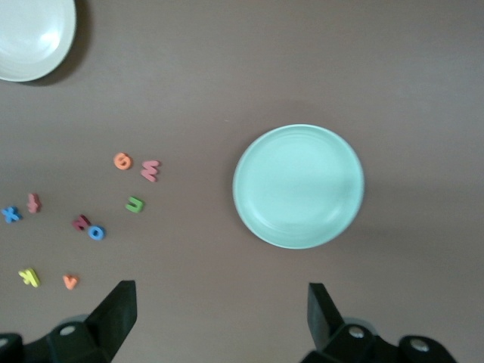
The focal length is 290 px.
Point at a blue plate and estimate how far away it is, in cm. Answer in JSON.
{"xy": [298, 185], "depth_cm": 47.3}
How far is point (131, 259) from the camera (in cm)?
52.3
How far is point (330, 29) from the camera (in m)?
0.427
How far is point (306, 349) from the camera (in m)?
0.543
